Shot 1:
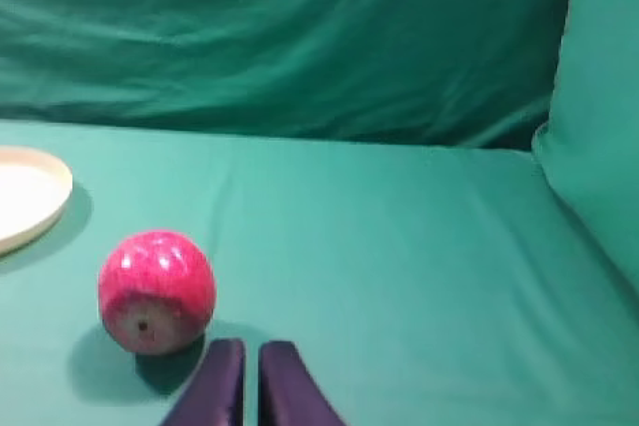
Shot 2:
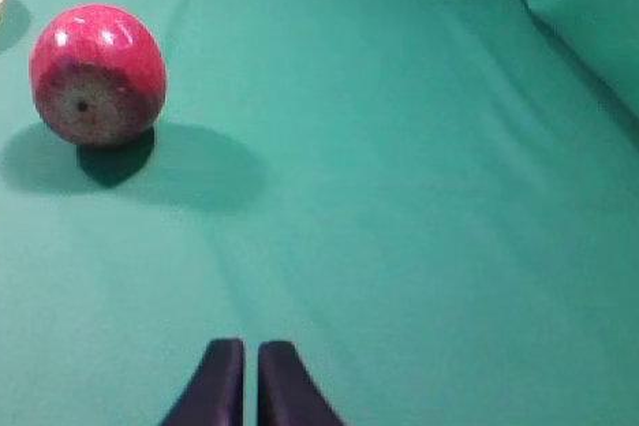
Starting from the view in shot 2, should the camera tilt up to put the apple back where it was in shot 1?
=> yes
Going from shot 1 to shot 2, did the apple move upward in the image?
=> yes
